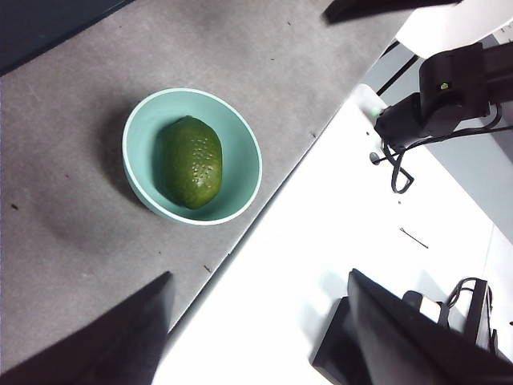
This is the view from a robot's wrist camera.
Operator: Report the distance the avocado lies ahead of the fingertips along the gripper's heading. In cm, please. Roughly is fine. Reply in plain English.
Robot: Close to 18 cm.
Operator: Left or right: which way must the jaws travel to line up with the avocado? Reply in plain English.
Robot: Left for the avocado.
